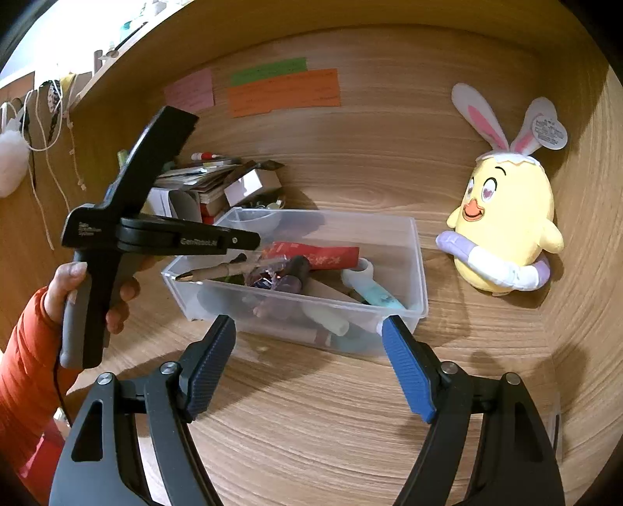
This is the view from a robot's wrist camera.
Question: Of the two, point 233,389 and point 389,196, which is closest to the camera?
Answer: point 233,389

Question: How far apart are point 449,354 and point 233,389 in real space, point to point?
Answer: approx. 214 millimeters

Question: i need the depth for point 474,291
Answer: approx. 259 millimeters

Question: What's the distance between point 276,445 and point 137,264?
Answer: approx. 172 millimeters

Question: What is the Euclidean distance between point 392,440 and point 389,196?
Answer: approx. 340 millimeters

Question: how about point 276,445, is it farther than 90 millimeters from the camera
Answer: yep

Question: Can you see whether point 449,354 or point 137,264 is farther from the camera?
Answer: point 449,354

